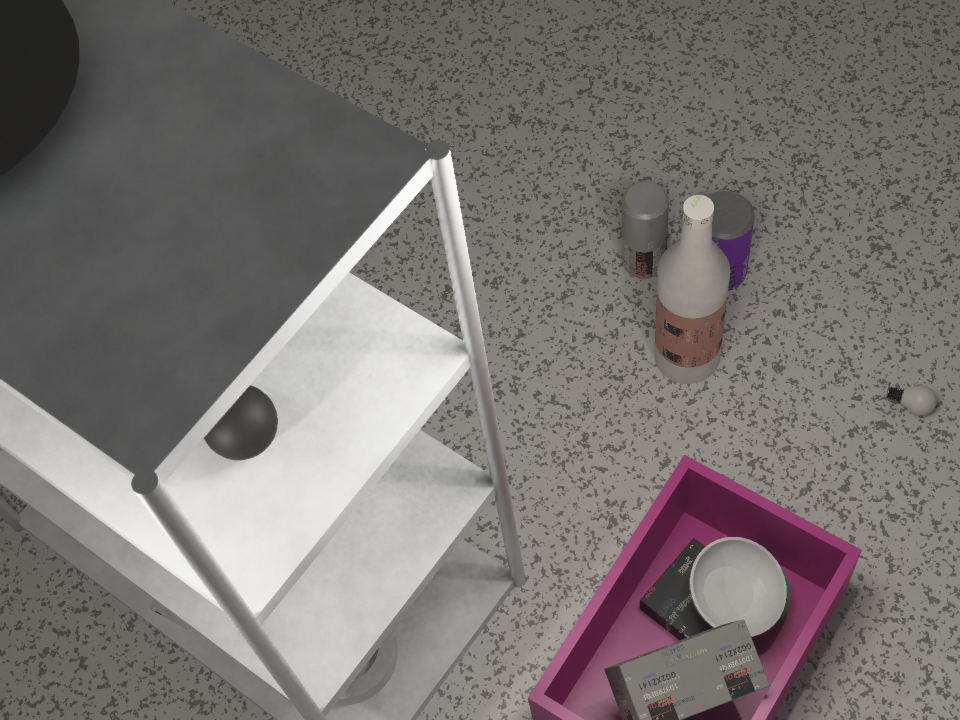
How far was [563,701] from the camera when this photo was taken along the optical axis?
148.1 centimetres

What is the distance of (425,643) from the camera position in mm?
1515

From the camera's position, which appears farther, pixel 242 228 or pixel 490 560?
pixel 490 560

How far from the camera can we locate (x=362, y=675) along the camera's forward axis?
4.854 feet

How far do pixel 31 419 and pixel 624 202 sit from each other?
2.489 feet

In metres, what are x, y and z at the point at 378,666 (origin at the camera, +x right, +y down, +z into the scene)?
(-0.105, 0.317, 1.483)

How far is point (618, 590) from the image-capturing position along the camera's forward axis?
1457 millimetres

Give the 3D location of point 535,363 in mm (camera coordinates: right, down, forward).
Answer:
(65, 4, 1685)

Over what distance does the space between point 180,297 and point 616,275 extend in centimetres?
95.0

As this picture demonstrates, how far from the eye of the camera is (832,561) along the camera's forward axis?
1.450m

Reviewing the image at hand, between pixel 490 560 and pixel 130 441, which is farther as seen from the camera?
pixel 490 560

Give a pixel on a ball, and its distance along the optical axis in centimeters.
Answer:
(245, 427), 103.3 centimeters

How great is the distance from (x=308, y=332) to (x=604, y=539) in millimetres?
567

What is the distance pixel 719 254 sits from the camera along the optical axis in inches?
58.32

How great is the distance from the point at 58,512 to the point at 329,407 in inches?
15.59

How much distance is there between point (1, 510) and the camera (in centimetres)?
158.7

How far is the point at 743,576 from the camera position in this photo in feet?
4.862

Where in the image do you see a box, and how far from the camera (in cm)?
(688,675), 133.1 cm

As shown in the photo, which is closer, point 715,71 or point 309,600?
point 309,600
